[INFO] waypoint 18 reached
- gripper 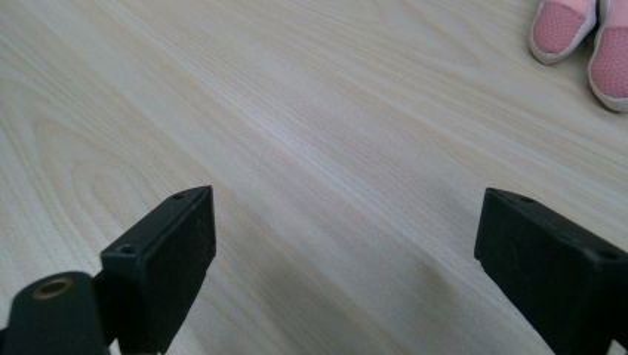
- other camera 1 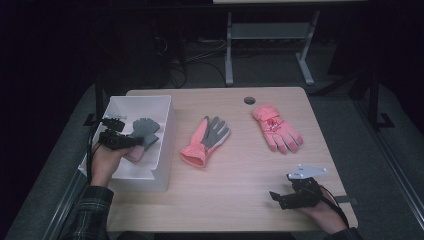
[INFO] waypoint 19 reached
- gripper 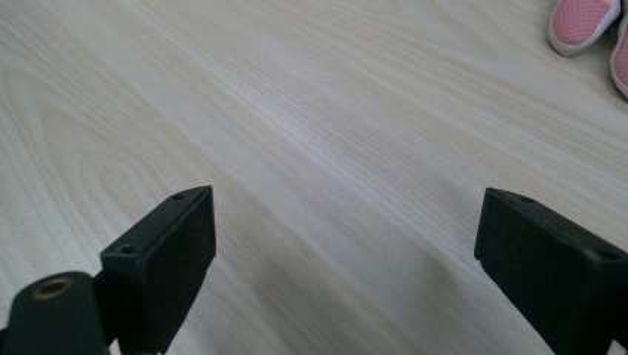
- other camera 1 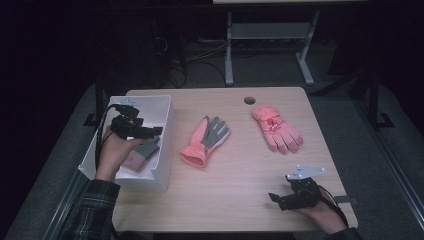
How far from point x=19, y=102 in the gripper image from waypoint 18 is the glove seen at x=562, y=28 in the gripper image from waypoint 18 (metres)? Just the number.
0.269

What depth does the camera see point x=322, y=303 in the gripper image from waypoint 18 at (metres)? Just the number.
0.115

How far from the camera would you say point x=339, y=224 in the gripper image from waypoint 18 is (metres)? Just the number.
0.128

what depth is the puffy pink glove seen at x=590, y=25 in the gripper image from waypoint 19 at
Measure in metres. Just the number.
0.144

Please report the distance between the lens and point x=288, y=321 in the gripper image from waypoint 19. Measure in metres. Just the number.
0.111

